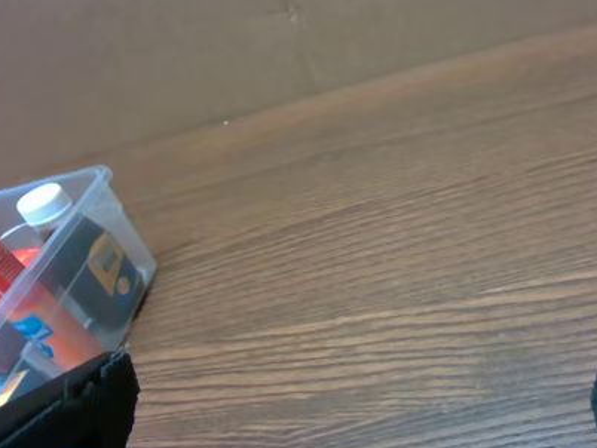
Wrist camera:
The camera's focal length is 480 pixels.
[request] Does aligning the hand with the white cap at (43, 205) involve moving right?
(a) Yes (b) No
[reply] (b) No
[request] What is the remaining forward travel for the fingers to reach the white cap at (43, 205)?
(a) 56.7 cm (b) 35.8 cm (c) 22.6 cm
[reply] (c) 22.6 cm
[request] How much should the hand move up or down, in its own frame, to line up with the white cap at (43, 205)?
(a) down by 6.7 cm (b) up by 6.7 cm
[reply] (a) down by 6.7 cm
